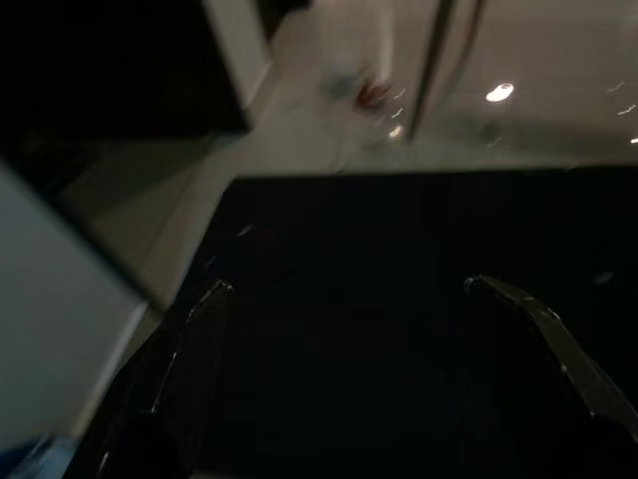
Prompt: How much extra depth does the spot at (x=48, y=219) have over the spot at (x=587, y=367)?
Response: roughly 28.0 in

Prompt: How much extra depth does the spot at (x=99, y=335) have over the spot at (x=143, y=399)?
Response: roughly 30.6 in

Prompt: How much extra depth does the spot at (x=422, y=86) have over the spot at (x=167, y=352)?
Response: roughly 40.1 in

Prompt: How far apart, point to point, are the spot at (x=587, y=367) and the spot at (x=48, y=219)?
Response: roughly 36.0 in

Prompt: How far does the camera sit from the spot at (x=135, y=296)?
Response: roughly 36.4 in

